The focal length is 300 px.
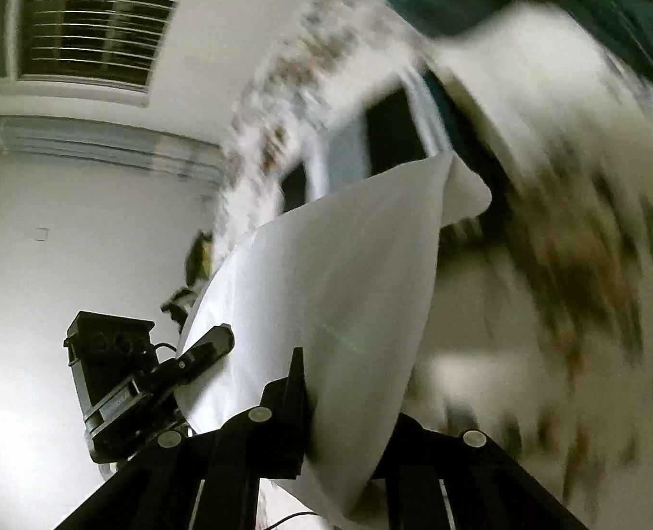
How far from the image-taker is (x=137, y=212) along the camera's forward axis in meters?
2.04

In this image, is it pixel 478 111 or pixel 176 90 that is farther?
pixel 176 90

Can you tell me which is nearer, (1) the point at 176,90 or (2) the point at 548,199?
(2) the point at 548,199

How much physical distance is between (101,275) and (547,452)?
96.20 inches

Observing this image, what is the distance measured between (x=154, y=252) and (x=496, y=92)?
236.7cm

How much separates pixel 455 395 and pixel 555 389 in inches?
4.70

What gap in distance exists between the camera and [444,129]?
285 mm

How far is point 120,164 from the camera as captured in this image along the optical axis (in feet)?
6.36

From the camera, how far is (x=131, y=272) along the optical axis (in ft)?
6.25

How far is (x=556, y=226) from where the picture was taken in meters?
0.23

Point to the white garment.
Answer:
(347, 281)

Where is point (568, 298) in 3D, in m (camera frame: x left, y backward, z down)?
(-0.234, -0.216, 0.029)

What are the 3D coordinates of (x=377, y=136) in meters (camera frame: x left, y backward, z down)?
(-0.066, -0.360, -0.169)

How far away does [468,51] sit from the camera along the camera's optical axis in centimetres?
31.8

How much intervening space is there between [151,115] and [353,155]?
2044mm

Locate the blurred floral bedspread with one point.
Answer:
(577,253)

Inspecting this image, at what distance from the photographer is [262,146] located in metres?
0.81

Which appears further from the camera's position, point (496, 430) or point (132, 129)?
point (132, 129)

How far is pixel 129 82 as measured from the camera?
1482 millimetres
